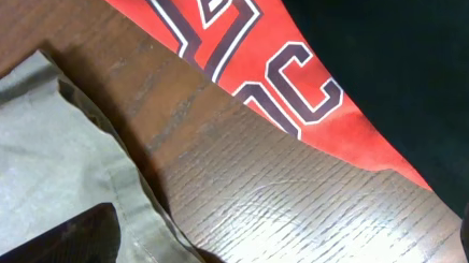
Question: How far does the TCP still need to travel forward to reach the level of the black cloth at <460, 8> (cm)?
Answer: 13.3 centimetres ahead.

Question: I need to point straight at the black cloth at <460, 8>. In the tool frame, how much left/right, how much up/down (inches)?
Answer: The gripper should go 3.9 inches to the right and 1.5 inches up.

